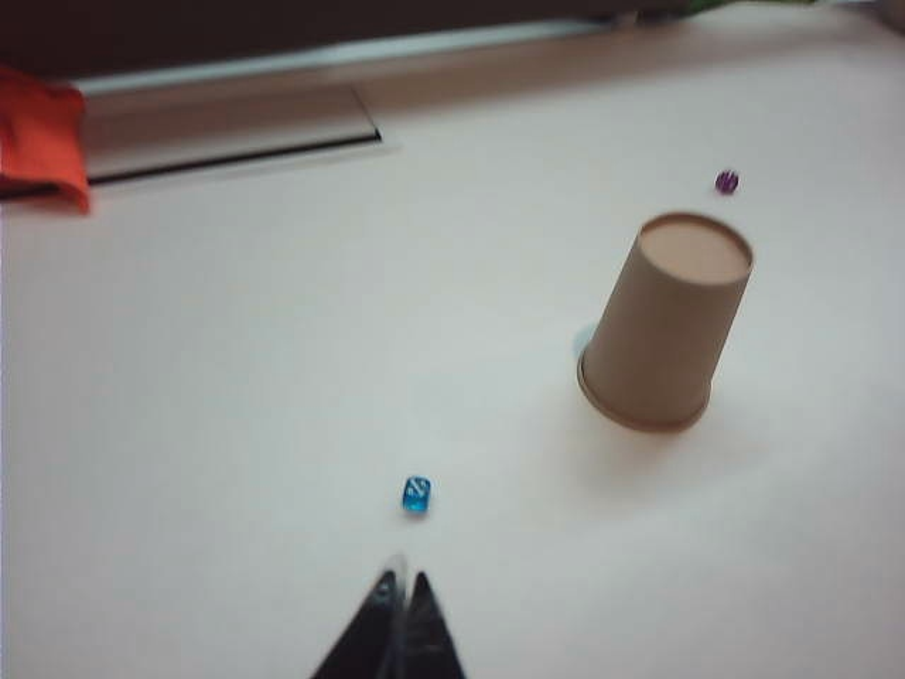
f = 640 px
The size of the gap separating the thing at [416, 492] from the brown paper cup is 103 mm.
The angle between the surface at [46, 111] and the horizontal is 21 deg.
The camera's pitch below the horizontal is 47 deg.
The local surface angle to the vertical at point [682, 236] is 88 deg.
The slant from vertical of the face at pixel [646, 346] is 4 deg.
